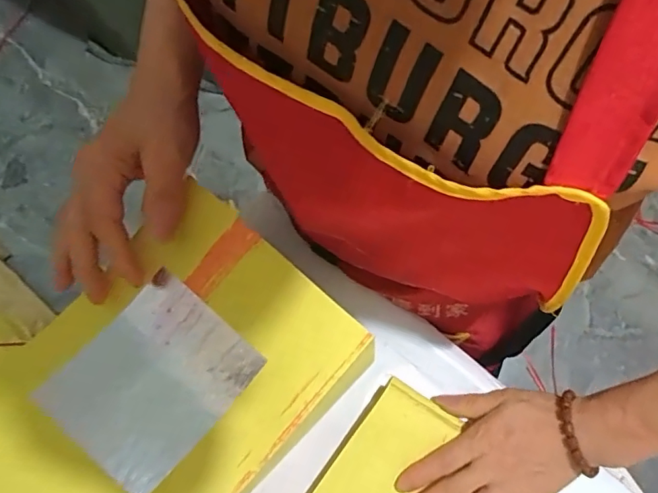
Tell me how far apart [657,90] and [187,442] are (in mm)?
291

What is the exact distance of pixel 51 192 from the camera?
1.536 m

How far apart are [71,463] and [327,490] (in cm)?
16.7

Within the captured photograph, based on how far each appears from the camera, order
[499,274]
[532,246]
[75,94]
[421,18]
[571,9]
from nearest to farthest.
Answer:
1. [571,9]
2. [421,18]
3. [532,246]
4. [499,274]
5. [75,94]

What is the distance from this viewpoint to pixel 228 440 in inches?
11.86

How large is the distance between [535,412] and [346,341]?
6.40 inches

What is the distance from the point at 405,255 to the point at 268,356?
0.103m

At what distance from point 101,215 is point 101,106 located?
1.490 meters

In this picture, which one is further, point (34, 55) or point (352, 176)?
point (34, 55)

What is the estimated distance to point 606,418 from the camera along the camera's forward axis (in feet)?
1.042

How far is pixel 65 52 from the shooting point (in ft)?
5.472

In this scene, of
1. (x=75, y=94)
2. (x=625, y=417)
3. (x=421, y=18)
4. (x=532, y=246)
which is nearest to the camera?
(x=421, y=18)

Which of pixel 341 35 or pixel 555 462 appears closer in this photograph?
pixel 341 35

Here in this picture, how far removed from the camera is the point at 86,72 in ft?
5.245

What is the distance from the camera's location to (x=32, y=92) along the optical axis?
1.639 metres

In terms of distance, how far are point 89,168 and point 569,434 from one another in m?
0.352

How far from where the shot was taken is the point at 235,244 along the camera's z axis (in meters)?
0.320

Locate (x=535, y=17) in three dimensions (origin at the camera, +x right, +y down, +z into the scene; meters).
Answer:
(0.061, -0.066, 0.145)

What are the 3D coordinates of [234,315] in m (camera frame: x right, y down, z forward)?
(-0.055, 0.043, 0.313)

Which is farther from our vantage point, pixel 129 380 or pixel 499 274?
pixel 129 380

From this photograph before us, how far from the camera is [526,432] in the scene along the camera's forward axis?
13.48 inches

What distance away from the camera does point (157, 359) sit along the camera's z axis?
1.047 feet

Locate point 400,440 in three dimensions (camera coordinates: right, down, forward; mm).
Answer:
(56, 149, 373)
